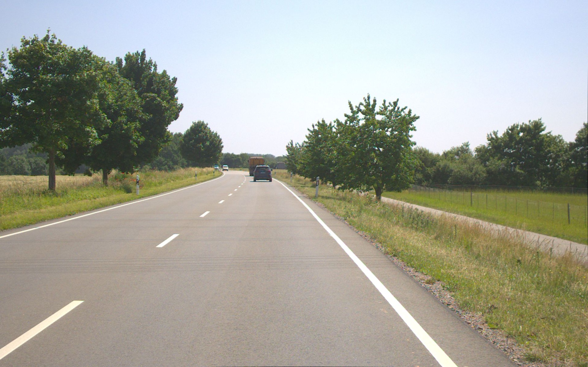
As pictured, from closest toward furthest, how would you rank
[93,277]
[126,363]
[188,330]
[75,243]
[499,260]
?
1. [126,363]
2. [188,330]
3. [93,277]
4. [499,260]
5. [75,243]

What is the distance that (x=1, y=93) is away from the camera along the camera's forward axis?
1656 inches

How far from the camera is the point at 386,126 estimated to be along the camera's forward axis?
169ft

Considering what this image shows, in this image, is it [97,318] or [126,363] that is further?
[97,318]

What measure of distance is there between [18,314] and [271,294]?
3.10 metres

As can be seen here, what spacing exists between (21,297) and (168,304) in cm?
189

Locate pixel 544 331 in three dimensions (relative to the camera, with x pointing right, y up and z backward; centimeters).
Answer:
(243, -146, -1010)

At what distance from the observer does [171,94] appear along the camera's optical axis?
61.4m

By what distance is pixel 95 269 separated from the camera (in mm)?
15241

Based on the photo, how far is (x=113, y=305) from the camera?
11.5 m

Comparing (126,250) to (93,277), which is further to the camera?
(126,250)

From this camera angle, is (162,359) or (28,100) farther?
(28,100)

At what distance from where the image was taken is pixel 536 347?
9080 mm

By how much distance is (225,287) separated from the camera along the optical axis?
517 inches

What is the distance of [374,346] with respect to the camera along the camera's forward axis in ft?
29.6

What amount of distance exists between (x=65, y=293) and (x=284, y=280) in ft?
9.83

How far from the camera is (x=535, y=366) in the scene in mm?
8256

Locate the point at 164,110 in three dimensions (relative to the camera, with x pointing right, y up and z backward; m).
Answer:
(-7.38, 3.97, -60.71)

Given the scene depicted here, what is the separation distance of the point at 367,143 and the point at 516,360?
46.0m

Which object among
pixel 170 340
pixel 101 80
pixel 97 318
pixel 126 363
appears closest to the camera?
pixel 126 363

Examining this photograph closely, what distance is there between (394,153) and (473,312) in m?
40.9

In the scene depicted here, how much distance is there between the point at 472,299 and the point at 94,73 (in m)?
32.8

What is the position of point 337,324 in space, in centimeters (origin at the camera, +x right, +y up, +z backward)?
(44, -140, -1027)
